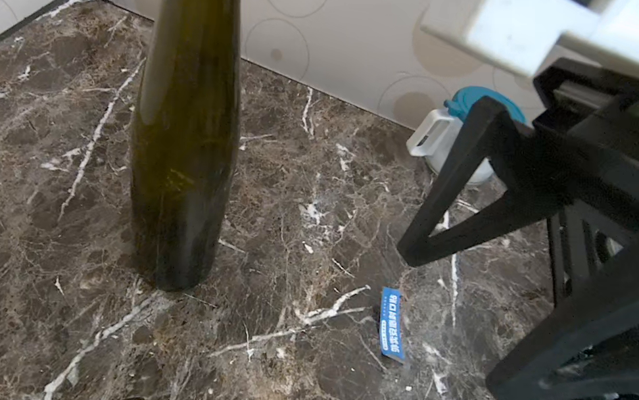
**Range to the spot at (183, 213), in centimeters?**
Approximately 30.3 centimeters

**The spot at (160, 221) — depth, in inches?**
Approximately 12.1 inches

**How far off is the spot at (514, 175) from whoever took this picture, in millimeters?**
Approximately 230 millimeters

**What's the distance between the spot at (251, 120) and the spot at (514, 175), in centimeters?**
Approximately 37.5 centimeters

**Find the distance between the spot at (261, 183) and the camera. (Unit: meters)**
Approximately 0.488 meters

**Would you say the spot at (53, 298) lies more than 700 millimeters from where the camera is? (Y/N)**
N

